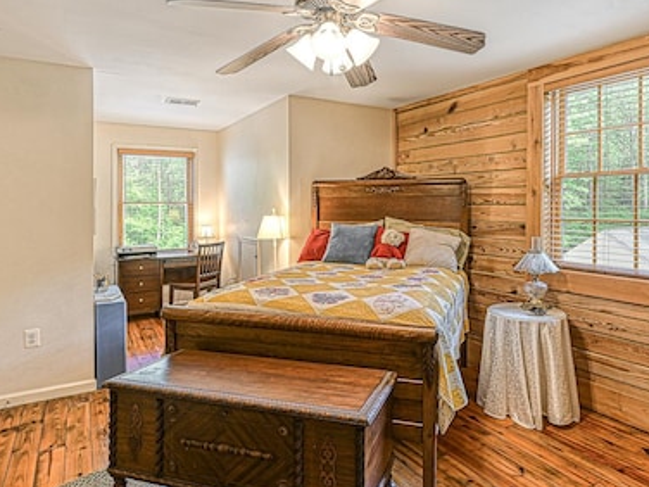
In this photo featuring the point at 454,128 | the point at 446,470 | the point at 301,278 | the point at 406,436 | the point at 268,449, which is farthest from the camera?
the point at 454,128

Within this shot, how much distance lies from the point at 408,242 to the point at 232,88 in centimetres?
203

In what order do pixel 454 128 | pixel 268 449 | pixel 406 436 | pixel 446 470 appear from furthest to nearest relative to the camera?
pixel 454 128, pixel 446 470, pixel 406 436, pixel 268 449

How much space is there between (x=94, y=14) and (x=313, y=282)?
188 centimetres

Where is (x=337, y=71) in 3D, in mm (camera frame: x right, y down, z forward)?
(61, -733, 2002)

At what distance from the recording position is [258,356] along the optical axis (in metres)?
2.30

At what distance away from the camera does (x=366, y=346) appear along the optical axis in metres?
2.16

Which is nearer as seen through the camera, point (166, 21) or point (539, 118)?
point (166, 21)

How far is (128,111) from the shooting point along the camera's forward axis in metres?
5.37

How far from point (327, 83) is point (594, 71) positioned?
2.01 m

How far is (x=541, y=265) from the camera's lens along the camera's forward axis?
306cm

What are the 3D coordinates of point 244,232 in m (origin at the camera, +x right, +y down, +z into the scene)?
(-0.93, -0.14, 5.73)

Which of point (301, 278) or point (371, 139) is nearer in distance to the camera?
point (301, 278)

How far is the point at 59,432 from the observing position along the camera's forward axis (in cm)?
303

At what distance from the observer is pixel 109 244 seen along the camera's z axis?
6183 mm

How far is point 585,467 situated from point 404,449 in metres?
0.95

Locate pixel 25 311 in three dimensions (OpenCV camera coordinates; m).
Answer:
(-2.05, 0.46, 3.45)

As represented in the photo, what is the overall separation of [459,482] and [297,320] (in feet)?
3.82

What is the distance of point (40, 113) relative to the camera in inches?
135

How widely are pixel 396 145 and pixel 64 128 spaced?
9.59 ft

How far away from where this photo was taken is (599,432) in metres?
2.81

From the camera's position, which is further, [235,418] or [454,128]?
[454,128]

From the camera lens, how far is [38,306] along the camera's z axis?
3483 millimetres
